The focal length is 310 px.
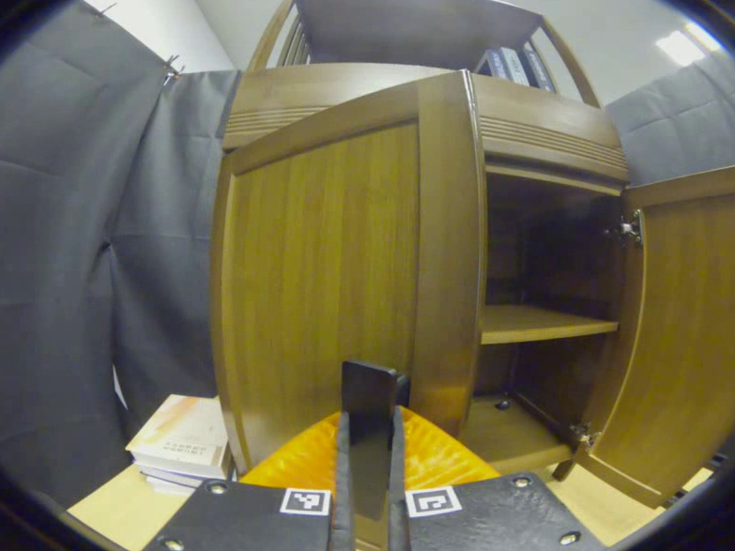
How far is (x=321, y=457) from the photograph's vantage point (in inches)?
3.75

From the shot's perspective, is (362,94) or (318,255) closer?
(318,255)

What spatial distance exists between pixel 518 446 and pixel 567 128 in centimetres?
65.8

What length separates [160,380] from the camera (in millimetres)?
828

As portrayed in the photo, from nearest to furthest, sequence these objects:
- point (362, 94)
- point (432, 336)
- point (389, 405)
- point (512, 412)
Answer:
point (389, 405)
point (432, 336)
point (362, 94)
point (512, 412)

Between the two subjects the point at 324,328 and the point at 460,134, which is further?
the point at 324,328

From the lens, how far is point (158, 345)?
32.69 inches

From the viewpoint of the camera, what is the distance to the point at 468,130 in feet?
0.48

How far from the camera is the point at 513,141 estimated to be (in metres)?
0.33

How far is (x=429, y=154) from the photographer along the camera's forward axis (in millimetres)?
164

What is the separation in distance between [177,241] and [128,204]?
10.55 inches

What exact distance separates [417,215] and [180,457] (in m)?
0.58

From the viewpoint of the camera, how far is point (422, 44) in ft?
2.08

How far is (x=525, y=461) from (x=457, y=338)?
502mm

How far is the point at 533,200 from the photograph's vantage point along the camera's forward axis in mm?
473

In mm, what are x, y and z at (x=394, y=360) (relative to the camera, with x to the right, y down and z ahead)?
(17, 59, 176)

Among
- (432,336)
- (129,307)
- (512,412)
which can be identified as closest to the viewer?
(432,336)

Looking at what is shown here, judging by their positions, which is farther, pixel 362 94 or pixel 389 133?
pixel 362 94

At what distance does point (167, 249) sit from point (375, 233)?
3.136ft

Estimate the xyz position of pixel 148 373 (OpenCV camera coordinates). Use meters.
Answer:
(-0.772, 0.400, 0.807)

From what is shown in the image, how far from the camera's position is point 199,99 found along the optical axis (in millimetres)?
907

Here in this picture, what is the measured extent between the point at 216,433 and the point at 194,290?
57.6 cm

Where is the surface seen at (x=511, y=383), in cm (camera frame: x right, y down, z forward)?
(39.9, 34.2, 71.8)
